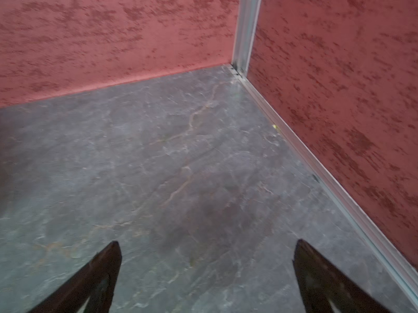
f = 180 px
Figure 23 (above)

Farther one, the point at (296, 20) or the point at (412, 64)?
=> point at (296, 20)
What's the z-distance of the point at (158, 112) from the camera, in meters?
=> 0.339
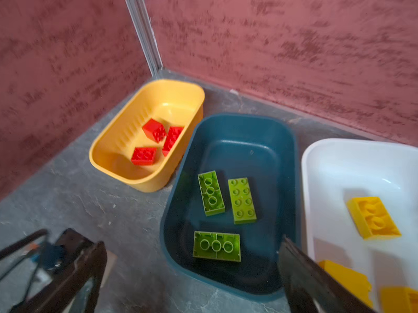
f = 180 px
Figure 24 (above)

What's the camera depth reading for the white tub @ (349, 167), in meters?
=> 0.303
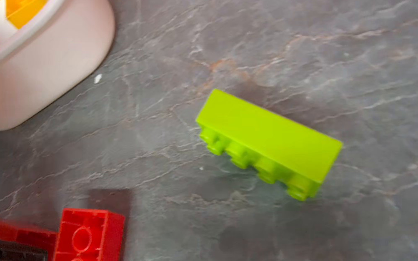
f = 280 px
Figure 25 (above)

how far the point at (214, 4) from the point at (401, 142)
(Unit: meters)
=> 0.141
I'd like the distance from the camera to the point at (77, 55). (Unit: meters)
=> 0.189
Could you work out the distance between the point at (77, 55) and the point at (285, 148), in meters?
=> 0.149
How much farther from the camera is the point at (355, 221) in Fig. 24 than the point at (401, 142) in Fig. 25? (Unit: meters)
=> 0.119
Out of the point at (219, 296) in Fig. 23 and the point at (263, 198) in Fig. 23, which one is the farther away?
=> point at (263, 198) in Fig. 23
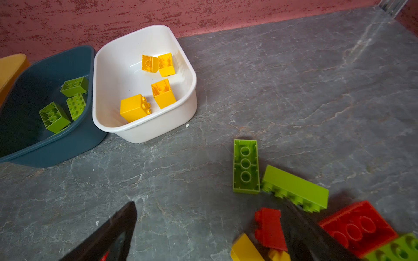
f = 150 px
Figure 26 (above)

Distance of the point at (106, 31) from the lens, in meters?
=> 0.436
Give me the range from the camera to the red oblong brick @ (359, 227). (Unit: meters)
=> 0.144
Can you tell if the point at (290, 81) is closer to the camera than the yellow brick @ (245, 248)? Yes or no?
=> No
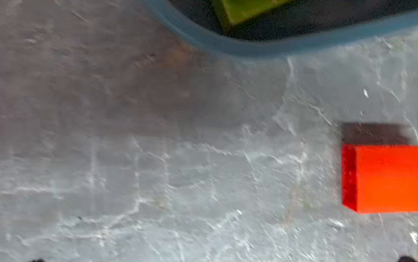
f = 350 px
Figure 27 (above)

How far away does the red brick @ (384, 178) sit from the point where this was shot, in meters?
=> 0.184
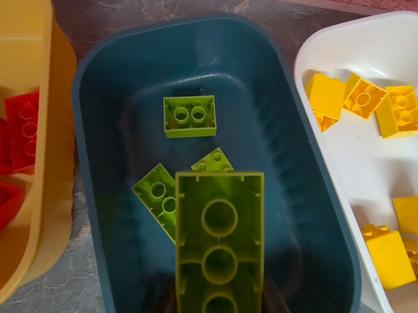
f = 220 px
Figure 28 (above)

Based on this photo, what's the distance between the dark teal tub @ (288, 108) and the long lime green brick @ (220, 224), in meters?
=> 0.131
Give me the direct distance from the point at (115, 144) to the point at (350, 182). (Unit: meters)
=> 0.235
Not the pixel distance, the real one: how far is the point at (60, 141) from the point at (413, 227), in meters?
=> 0.316
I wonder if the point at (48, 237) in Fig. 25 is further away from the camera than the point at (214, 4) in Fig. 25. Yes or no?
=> No
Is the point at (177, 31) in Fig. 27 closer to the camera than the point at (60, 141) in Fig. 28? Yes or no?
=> Yes
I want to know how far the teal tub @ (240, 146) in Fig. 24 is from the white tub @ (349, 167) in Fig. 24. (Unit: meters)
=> 0.169
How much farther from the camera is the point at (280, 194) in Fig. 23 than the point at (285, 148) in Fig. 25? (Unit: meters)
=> 0.122
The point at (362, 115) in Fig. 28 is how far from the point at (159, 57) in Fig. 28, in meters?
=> 0.214
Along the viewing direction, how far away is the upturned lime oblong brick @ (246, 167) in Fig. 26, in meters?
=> 0.197
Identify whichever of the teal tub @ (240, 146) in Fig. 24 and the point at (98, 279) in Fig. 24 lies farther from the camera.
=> teal tub @ (240, 146) in Fig. 24
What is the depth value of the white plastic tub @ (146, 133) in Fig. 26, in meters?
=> 0.228
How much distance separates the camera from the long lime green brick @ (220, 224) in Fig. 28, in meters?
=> 0.082
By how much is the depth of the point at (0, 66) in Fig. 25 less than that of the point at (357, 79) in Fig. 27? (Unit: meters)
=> 0.037
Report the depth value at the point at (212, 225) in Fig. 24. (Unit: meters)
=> 0.284
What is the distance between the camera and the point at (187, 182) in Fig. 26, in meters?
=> 0.213
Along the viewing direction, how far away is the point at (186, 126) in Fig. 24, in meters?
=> 0.316
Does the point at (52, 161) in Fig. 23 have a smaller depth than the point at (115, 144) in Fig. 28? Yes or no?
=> No
